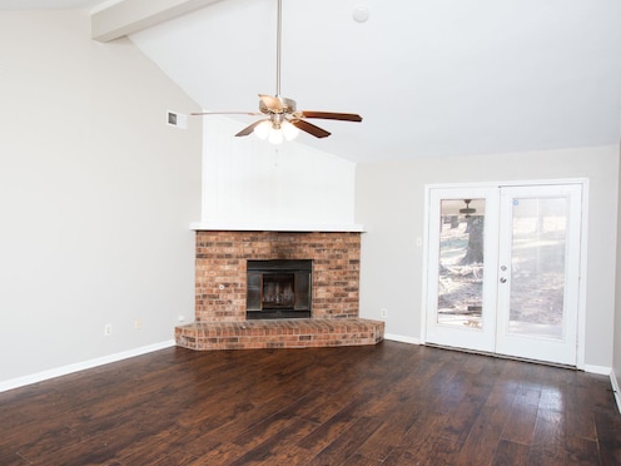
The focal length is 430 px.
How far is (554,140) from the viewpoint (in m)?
4.70

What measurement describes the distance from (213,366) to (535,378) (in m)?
3.19

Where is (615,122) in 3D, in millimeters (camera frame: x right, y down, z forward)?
(2812, -1025, 4251)

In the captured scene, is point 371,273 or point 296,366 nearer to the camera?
point 296,366

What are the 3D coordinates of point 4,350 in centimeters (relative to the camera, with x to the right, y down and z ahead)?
(-259, 99, 345)

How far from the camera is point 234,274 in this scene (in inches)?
213

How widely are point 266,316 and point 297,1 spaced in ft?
12.2

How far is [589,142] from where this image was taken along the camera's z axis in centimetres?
463

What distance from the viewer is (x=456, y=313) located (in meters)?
5.42

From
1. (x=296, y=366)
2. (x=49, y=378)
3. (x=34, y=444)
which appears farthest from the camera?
(x=296, y=366)

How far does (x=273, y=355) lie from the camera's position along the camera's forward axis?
4.84 metres

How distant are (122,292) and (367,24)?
11.4ft

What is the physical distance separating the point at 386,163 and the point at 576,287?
2571 mm

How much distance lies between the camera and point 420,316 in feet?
18.4

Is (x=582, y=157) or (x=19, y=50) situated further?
(x=582, y=157)

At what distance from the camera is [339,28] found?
11.9ft

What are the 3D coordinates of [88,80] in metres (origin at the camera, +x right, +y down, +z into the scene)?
(-2.16, -1.47, 4.05)

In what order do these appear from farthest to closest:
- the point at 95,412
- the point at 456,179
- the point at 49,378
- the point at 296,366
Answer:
the point at 456,179
the point at 296,366
the point at 49,378
the point at 95,412

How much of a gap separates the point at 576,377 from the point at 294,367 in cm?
281

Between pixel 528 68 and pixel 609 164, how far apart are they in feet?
5.58

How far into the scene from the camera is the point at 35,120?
3.64 metres

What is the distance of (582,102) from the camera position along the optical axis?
4.03m
